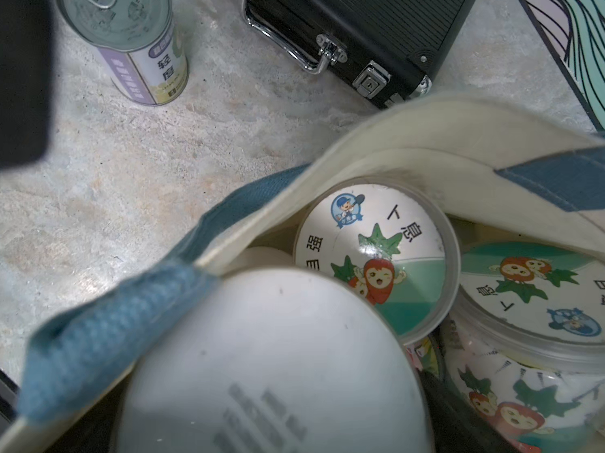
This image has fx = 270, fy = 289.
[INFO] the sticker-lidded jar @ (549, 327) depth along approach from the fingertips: 0.032 meters
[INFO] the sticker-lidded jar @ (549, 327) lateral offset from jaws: 0.121 meters to the right
